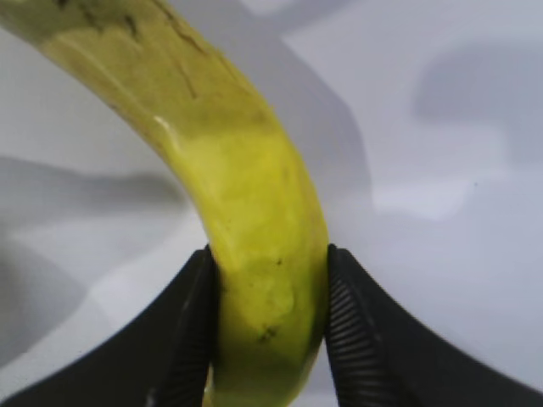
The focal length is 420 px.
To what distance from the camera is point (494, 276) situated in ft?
0.496

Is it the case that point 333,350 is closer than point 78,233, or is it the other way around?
point 333,350

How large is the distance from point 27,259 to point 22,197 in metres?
0.019

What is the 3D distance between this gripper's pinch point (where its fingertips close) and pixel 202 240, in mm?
30

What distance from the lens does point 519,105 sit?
0.158 meters

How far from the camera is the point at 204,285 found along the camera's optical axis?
96 mm

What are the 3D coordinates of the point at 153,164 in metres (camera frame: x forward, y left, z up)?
(0.139, 0.040, 0.008)

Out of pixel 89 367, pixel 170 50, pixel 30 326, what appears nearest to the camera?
pixel 89 367

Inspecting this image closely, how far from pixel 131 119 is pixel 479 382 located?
0.264 ft

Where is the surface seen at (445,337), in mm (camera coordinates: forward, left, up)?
(147, -60, -53)

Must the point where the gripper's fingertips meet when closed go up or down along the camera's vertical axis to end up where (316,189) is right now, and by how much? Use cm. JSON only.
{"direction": "up", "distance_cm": 2.5}

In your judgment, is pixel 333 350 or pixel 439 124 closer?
pixel 333 350

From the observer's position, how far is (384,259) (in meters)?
0.147

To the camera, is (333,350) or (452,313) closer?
(333,350)

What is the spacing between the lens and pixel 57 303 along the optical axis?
132 millimetres

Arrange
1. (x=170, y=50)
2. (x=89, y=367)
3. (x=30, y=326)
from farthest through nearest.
1. (x=30, y=326)
2. (x=170, y=50)
3. (x=89, y=367)

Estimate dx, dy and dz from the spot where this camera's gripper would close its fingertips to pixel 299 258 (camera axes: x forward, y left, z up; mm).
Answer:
(-24, -7, 9)

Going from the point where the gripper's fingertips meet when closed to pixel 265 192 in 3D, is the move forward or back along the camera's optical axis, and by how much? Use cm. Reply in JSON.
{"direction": "back", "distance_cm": 2.8}

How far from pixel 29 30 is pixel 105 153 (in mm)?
56

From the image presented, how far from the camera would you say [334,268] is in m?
0.104

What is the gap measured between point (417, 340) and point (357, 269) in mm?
29

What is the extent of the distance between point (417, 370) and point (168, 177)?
0.328 feet

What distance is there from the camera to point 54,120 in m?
0.137

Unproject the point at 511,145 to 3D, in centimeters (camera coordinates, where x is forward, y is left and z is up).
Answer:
(15.6, -8.9, 1.6)

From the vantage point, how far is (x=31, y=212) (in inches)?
5.25

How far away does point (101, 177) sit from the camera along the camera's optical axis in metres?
0.137

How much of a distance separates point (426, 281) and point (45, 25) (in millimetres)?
135
